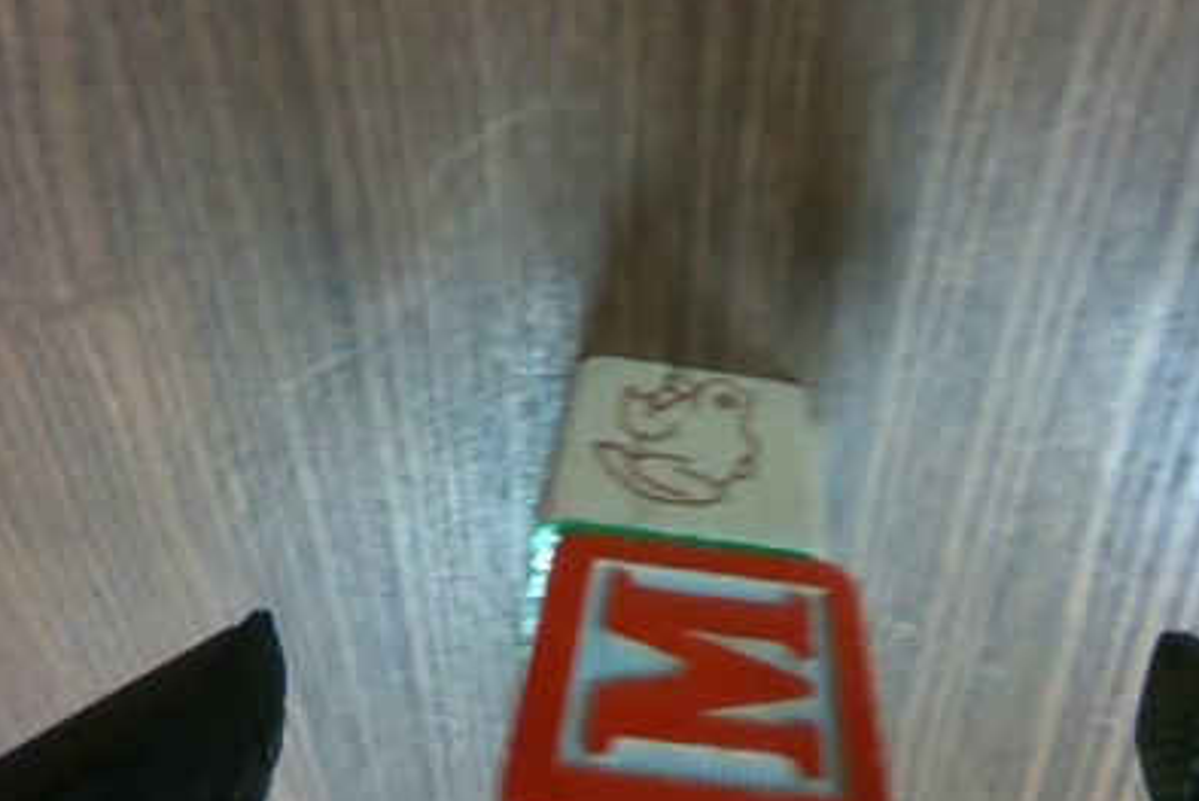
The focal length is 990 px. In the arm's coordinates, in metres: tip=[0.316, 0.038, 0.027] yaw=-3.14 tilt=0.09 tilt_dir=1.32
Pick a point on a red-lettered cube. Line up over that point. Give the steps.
Red-lettered cube: at (698, 714)
Spot straight below the gripper: (719, 433)
Error right in the image ~ 0.000 m
Error up in the image ~ 0.009 m (measured parallel to the ground, though from here the point appears below the landing spot)
Image right, in the arm's axes = (cos(yaw), sin(yaw)) = (cos(-3.14), sin(-3.14)) = (-1.000, -0.002)
Image up, in the arm's axes = (-sin(yaw), cos(yaw)) = (0.002, -1.000)
Move = error right * image right + error up * image up = 0.000 * (-1.000, -0.002) + 0.009 * (0.002, -1.000) = (0.000, -0.009) m
Target = tip + move = (0.316, 0.038) + (0.000, -0.009) = (0.316, 0.029) m
Length of the move = sqrt(0.000**2 + (-0.009)**2) = 0.009 m
Lined up before moving (within 0.02 m)? 0.009 < 0.02, so yes
